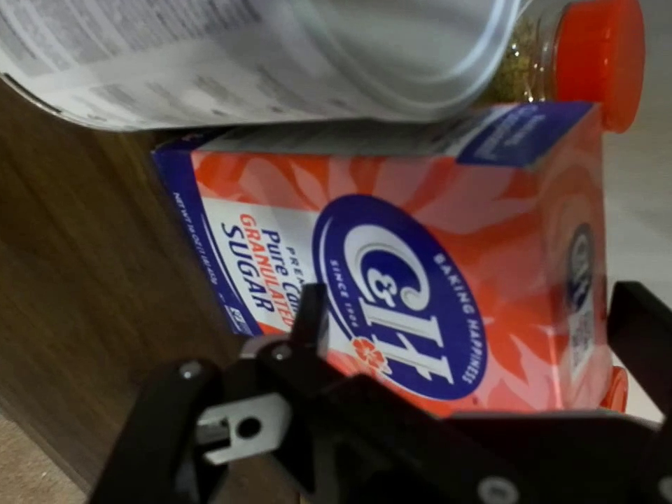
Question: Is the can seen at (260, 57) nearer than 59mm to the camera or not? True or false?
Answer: False.

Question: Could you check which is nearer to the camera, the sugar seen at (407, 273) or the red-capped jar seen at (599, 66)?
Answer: The sugar.

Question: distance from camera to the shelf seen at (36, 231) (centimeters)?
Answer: 19cm.

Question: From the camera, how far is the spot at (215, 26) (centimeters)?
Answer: 10cm.

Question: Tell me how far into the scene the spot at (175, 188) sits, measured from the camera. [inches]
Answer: 9in.

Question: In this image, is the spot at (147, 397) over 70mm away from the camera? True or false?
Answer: True.

